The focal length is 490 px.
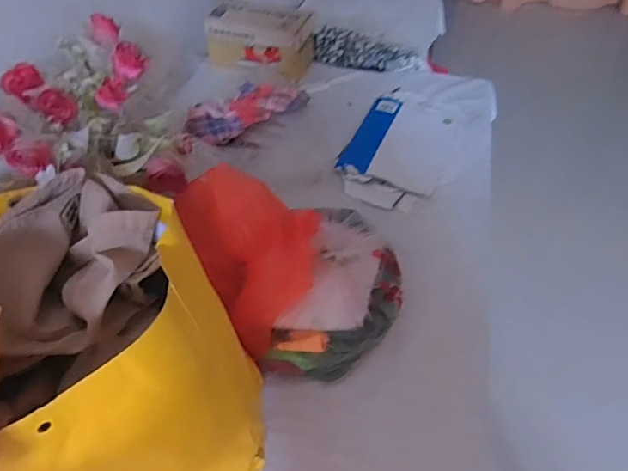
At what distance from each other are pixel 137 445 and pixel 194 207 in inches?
13.61

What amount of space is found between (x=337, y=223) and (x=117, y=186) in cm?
30.7

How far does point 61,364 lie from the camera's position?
1.731 feet

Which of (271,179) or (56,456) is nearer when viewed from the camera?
(56,456)

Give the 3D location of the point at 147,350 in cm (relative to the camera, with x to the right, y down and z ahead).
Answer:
(-13.3, 9.1, 39.9)

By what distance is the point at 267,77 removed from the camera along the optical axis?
3.767 ft

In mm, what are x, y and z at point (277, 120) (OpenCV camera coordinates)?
(-79, -253, 1092)

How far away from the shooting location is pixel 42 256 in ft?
1.701

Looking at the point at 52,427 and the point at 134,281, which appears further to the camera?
the point at 134,281

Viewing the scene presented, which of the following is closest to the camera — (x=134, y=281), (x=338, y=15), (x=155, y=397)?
(x=155, y=397)

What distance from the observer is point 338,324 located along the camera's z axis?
0.658 meters

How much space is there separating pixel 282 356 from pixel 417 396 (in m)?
0.190

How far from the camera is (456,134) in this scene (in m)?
1.057

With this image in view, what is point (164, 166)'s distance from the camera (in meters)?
0.675

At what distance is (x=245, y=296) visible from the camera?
662 mm

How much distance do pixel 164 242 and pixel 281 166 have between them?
533 millimetres

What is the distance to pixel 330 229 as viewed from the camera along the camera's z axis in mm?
724

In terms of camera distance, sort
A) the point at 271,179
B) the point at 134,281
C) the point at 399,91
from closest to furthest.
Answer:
the point at 134,281 → the point at 271,179 → the point at 399,91

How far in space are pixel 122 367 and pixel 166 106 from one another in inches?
32.48

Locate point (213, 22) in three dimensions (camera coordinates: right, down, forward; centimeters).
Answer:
(-23.2, -49.4, 115.6)

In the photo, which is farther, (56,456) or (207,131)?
(207,131)

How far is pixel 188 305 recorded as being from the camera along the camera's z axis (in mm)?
457

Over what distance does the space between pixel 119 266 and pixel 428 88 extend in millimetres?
887
